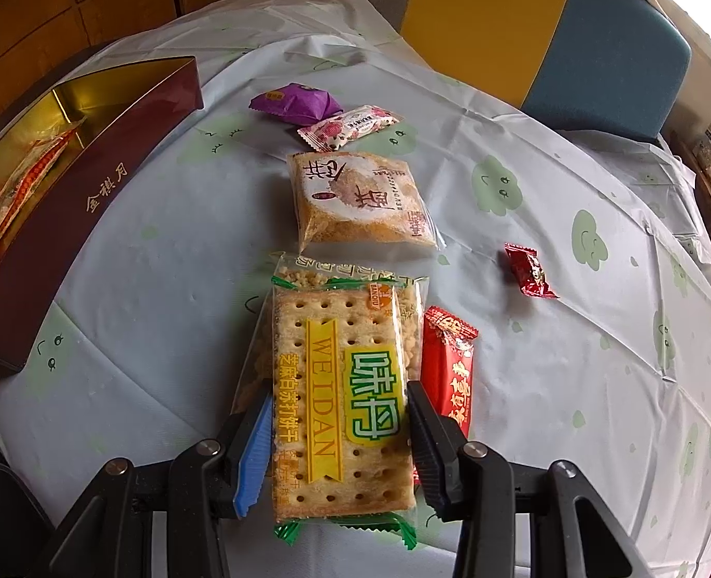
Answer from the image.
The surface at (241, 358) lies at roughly 14 cm from the camera.
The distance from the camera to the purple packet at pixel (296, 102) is 19 cm.
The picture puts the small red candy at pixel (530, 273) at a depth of 18 cm.
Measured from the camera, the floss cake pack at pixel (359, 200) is 17 cm away.
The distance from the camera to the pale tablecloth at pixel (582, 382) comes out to 16 cm.
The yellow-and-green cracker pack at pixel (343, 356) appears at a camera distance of 11 cm.
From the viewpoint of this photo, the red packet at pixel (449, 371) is 13 cm away.
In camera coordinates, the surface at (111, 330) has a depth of 14 cm.
